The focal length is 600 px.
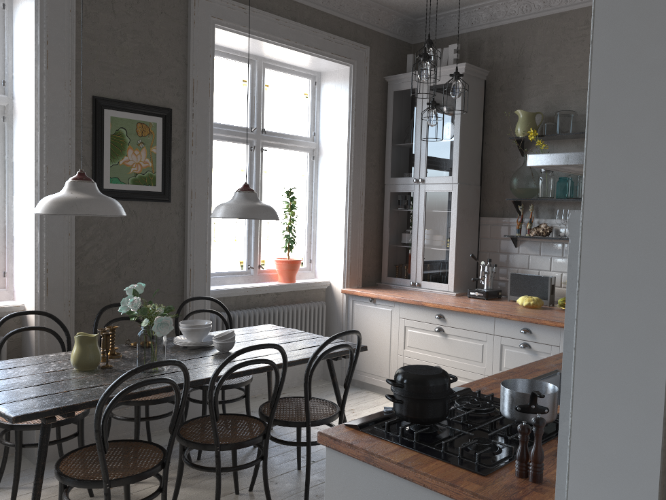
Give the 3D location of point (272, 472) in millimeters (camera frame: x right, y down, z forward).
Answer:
(-349, 1277, 3471)

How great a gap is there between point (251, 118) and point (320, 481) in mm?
2928

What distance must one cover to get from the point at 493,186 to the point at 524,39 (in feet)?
4.01

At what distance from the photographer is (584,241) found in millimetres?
1148

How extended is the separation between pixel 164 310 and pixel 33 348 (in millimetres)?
1167

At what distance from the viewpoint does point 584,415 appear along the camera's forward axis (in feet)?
3.79

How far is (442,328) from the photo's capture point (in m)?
4.52

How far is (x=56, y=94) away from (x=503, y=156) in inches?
134

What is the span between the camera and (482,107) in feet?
16.7

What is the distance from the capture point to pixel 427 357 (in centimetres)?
462

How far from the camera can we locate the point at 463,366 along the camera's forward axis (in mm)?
4390

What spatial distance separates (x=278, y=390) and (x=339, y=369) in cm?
249

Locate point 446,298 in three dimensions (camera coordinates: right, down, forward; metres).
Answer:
(0.91, 0.39, 4.75)

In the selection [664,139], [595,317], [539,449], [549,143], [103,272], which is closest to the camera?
[664,139]

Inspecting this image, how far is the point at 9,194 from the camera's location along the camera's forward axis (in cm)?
374

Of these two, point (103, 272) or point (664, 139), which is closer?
point (664, 139)

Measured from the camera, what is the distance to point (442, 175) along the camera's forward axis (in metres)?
5.05

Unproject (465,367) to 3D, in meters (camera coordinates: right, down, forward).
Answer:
(0.97, 0.86, 4.38)

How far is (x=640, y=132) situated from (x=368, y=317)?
13.4 ft

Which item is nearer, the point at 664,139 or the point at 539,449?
the point at 664,139

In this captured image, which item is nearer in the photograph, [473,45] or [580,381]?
[580,381]

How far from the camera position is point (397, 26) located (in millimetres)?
5528

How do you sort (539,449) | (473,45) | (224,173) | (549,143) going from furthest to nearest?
(224,173), (473,45), (549,143), (539,449)
